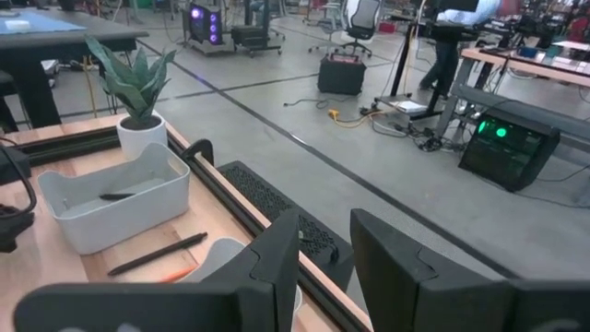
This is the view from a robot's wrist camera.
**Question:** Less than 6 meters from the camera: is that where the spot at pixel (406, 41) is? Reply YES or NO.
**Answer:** YES

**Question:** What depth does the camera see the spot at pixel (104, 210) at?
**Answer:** 0.41 meters

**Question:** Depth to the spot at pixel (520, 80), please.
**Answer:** 3.84 meters

